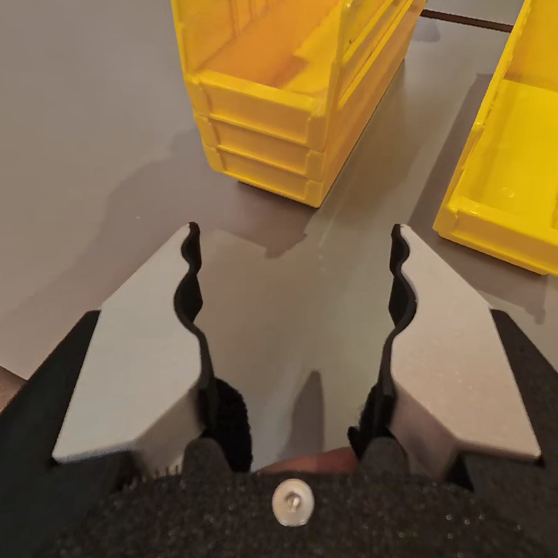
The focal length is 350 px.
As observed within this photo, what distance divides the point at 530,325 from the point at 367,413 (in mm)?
130

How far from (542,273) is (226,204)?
245 millimetres

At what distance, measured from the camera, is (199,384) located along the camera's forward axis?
7.3 cm

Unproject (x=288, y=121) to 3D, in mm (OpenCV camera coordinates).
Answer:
(7, -97, 209)

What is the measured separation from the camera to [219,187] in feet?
1.019

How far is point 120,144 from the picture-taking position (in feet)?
1.131

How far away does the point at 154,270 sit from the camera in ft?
0.346

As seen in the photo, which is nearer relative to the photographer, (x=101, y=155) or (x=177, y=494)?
(x=177, y=494)

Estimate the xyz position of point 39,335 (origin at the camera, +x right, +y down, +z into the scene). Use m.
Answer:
(-0.161, 0.037, 0.252)

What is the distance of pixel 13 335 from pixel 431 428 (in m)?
0.281

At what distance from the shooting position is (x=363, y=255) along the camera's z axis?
0.269 meters

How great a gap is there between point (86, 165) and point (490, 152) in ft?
1.239

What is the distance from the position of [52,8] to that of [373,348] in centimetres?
62.7

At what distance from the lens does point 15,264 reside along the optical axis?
0.925ft

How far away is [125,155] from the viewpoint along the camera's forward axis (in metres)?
0.337

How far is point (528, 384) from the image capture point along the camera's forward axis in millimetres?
69

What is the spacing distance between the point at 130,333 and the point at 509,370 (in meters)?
0.084

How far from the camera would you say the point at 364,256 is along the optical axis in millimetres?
268

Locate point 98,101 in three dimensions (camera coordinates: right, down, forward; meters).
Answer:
(-0.192, -0.192, 0.380)
